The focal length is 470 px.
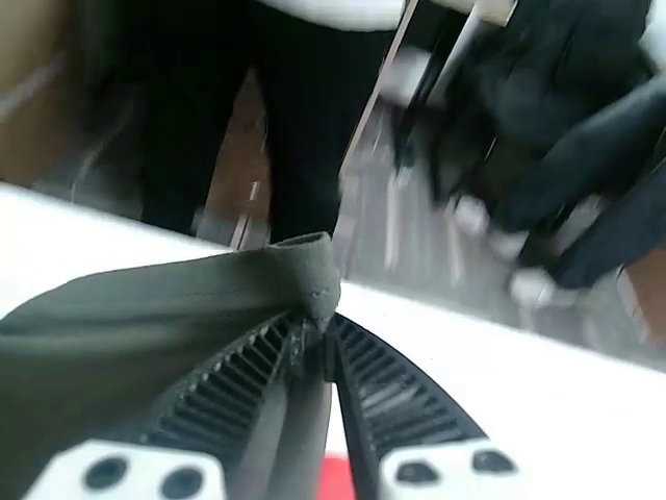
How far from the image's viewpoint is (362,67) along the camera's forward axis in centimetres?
67.4

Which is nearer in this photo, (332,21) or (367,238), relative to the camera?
(332,21)

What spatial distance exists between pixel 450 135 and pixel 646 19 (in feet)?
2.292

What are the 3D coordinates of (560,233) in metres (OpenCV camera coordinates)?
(0.756, -0.058, 1.651)

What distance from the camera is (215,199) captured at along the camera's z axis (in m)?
1.313

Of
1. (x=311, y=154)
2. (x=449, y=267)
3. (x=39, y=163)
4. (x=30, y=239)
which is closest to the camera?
(x=30, y=239)

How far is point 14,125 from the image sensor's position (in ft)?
3.420

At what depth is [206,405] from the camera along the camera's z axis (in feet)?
0.297

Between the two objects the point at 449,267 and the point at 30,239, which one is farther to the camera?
the point at 449,267

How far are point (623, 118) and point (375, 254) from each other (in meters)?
0.747

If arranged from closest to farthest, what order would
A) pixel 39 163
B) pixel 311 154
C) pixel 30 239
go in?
pixel 30 239 < pixel 311 154 < pixel 39 163

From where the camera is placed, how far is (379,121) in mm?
1849

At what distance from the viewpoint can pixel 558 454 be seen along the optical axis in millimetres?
390

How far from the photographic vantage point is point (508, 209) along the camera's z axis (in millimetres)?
1523

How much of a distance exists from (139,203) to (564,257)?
3.952ft

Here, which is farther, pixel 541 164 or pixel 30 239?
pixel 541 164

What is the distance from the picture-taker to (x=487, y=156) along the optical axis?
5.318 ft

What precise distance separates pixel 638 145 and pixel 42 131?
1.521m

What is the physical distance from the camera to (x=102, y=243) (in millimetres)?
396

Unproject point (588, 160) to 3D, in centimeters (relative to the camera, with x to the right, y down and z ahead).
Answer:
(68.2, -25.0, 131.8)

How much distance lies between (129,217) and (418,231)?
2.724ft

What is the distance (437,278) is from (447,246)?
155mm

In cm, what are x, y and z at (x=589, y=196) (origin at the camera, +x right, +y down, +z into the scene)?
(74.3, -16.4, 143.1)
